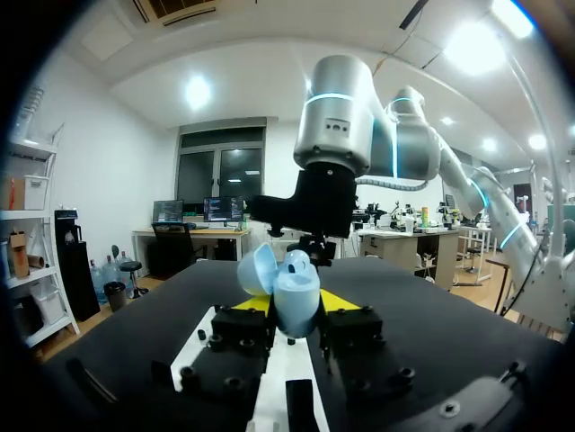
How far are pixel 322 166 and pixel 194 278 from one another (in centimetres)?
44.6

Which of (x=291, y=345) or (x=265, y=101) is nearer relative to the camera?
(x=291, y=345)

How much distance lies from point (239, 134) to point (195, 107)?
35.31 inches

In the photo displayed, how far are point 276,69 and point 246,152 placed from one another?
1.473 meters

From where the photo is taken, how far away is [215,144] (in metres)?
2.769

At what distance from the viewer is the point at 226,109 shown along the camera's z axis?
2.302 m

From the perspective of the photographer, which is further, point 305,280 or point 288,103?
point 288,103

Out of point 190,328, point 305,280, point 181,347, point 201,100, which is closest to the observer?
point 305,280

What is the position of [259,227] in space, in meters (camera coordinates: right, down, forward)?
(-0.489, 0.098, 2.498)

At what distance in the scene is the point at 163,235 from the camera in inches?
58.76

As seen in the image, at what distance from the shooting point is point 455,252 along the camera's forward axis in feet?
4.554

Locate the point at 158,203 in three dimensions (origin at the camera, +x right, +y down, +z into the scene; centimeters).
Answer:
(-199.0, -23.2, 221.2)

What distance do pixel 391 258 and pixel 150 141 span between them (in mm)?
3433

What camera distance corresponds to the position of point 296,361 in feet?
0.553

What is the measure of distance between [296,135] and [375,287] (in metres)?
2.781

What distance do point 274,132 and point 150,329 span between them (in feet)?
9.734

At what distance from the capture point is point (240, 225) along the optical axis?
229.9cm

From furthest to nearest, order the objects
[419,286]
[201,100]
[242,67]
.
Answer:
[201,100] → [242,67] → [419,286]

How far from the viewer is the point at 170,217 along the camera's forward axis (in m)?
2.236

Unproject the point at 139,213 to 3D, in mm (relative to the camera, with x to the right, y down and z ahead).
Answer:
(-2154, -85, 1951)

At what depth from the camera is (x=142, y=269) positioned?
1.882 m

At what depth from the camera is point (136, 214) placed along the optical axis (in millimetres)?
1880

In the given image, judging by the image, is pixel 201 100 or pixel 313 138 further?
pixel 201 100
